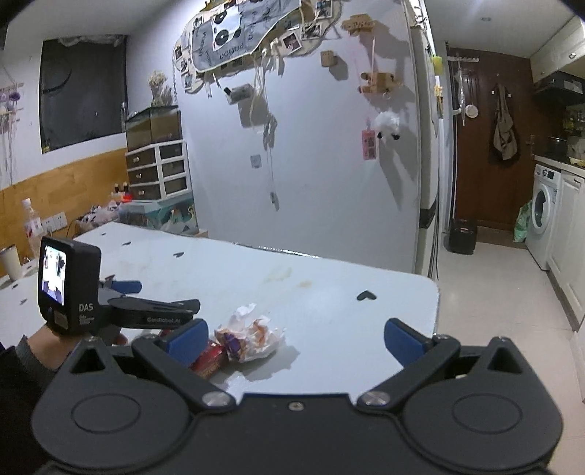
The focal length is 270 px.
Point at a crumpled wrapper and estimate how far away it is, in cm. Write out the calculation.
Position in the image: (253, 338)
Endpoints: (230, 319), (267, 357)
Apparent span = √((267 - 230)² + (357 - 319)²) = 53 px
Physical span ≈ 5.7 cm
Distance from the camera = focal length · physical span / apparent span = 270 · 5.7 / 53 = 29.0 cm
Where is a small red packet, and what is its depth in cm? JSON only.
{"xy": [208, 360], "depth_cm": 25.5}
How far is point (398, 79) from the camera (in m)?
0.702
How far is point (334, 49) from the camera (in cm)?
74.9
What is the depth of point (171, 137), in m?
1.222
